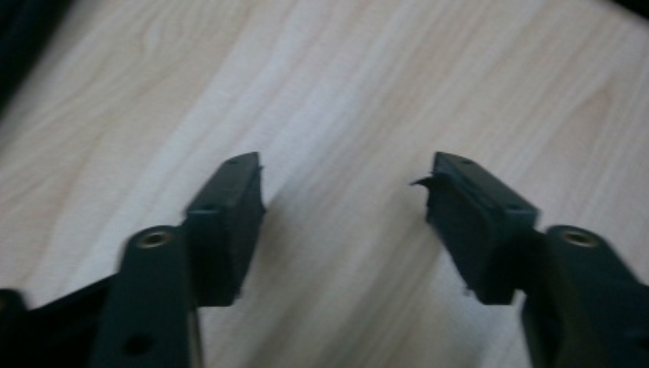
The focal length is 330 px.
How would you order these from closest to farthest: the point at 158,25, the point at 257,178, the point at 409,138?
the point at 257,178
the point at 409,138
the point at 158,25

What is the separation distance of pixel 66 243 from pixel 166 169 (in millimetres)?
38

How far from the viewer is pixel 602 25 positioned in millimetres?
140

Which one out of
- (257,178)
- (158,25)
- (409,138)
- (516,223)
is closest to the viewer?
(516,223)

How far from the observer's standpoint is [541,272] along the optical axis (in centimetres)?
6.7

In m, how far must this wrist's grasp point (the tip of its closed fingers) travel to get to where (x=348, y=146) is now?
0.02

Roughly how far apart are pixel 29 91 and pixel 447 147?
161 millimetres

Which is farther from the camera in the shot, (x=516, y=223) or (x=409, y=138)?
(x=409, y=138)

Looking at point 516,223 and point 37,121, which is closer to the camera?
point 516,223

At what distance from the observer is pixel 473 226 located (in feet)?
0.25

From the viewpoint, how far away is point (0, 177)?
0.12 meters

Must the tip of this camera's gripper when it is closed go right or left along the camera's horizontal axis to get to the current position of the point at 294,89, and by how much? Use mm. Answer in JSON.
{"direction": "left", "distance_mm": 21}

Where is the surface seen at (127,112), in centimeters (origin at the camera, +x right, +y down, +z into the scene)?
(-7.5, -2.7, 12.5)

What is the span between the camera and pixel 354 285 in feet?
0.34

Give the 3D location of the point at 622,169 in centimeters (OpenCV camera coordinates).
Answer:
(10.4, -0.5, 11.5)

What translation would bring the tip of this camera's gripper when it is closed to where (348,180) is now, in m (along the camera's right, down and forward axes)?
(-0.002, -0.003, 0.003)

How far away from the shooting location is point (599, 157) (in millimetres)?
117

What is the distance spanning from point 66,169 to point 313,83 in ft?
0.31

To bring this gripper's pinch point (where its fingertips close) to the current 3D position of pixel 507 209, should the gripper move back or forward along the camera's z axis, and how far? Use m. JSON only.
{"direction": "back", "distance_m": 0.043}

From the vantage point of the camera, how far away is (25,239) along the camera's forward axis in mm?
107

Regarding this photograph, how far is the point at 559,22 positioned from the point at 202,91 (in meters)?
0.15

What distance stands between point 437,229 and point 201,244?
0.232 feet

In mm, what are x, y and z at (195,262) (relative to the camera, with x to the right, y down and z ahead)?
(-28, 17, 71)

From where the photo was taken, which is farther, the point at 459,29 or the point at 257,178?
the point at 459,29

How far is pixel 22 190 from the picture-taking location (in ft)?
0.37

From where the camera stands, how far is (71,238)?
108 millimetres

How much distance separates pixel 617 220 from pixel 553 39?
7.7cm
